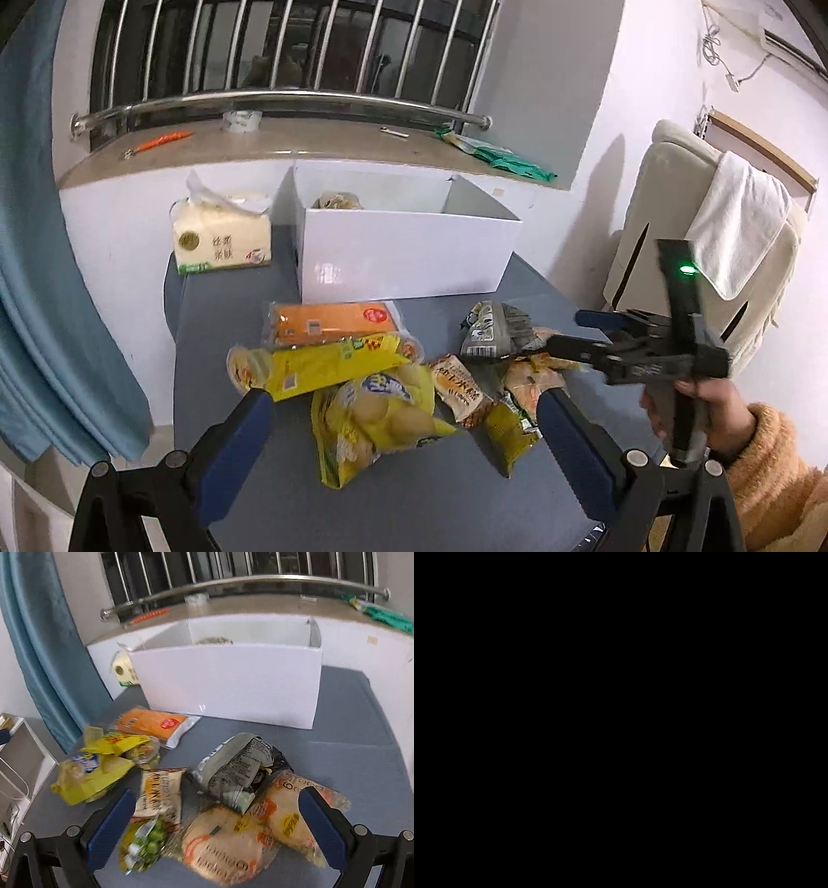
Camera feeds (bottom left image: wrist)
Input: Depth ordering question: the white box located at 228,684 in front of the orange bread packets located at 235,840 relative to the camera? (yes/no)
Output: No.
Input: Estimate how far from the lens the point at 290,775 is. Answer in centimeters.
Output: 18.7 cm.
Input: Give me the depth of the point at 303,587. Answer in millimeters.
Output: 663 mm.
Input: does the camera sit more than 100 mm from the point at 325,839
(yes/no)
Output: No.
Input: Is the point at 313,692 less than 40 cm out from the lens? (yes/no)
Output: Yes.
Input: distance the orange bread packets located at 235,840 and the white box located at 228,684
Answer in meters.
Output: 0.190 m.
